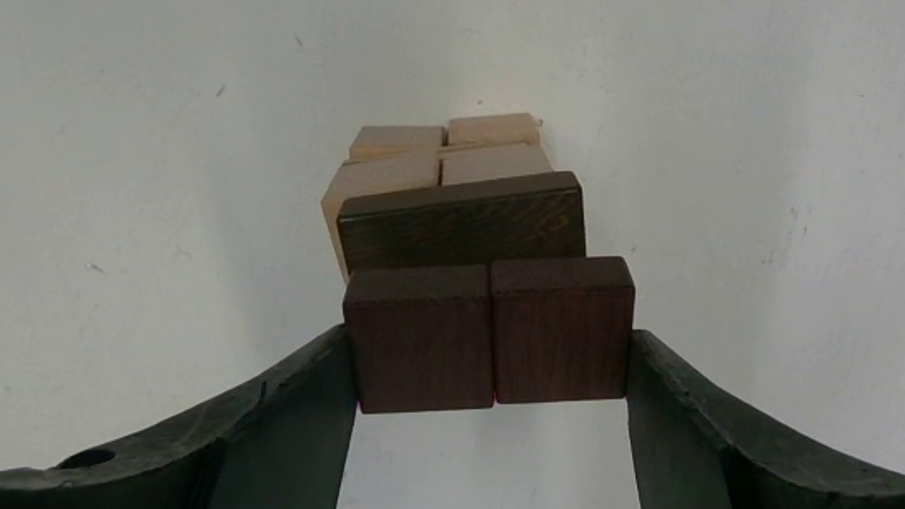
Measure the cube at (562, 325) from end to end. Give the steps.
Real size ≈ 3.1 cm
Edge pixels: (561, 260), (565, 400)
Size in the image = √((565 − 561)² + (400 − 260)²) = 140 px
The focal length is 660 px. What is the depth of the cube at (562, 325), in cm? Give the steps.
Distance from the camera = focal length × real size / size in the image = 660 × 3.1 / 140 = 14.6 cm
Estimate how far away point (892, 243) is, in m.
0.273
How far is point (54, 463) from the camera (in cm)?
28.6
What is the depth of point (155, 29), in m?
0.216
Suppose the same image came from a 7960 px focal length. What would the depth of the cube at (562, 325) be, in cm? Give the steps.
Distance from the camera = focal length × real size / size in the image = 7960 × 3.1 / 140 = 176.3 cm
